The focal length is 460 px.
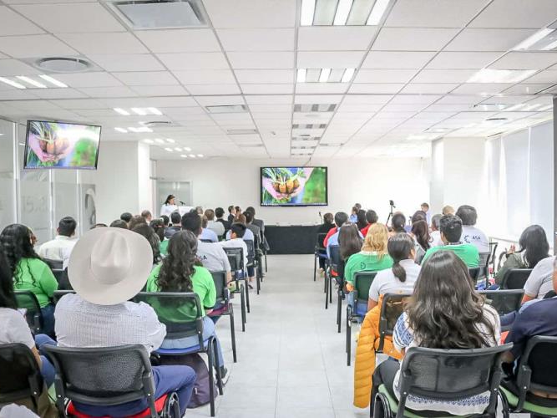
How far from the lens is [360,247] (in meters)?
5.23

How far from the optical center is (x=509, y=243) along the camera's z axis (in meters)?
10.3

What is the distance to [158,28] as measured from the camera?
385 cm

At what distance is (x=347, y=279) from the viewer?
4367 millimetres

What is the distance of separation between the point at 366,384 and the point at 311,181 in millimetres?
13672

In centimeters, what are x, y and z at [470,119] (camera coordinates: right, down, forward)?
(374, -173, 889)

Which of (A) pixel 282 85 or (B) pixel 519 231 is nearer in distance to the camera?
(A) pixel 282 85

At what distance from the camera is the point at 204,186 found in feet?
54.5

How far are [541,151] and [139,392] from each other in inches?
389

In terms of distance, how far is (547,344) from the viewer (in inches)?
79.2

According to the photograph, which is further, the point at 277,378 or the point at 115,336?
the point at 277,378

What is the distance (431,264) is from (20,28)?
12.3 feet

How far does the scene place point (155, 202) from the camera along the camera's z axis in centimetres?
1670

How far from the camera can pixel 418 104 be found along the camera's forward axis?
7.17 metres

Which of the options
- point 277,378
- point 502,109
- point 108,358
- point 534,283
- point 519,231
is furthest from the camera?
point 519,231

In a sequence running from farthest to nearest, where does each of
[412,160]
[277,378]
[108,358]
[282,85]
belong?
[412,160] → [282,85] → [277,378] → [108,358]

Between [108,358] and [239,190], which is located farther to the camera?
[239,190]

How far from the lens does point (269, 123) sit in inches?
350

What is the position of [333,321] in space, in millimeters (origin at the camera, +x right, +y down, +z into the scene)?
(663, 1350, 5520)

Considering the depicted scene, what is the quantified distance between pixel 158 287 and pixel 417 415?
6.20 feet

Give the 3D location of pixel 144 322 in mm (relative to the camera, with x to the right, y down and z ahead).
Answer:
(-624, 525, 2149)

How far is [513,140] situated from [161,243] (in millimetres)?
8762

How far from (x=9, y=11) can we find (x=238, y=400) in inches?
131
